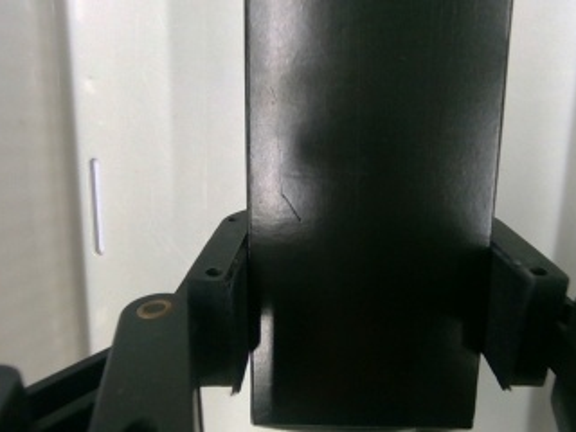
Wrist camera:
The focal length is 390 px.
> i need the depth for the white tray near (26, 200)
0.127 meters
> Depth estimate for pixel (335, 404), please.
0.085 meters
> which one closer to camera, pixel (562, 44) or pixel (490, 188)?
Pixel (490, 188)
